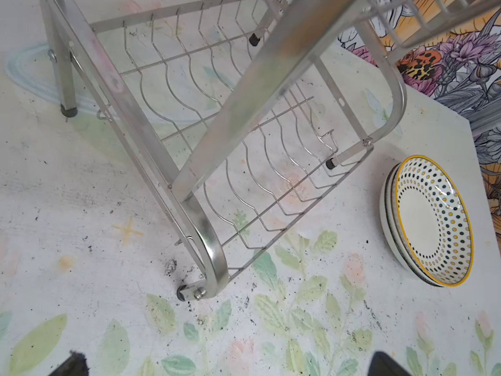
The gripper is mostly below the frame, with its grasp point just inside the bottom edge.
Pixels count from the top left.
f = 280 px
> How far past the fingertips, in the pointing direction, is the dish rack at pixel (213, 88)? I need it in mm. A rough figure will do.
371mm
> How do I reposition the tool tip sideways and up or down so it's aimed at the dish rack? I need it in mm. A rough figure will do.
25mm left, 50mm up
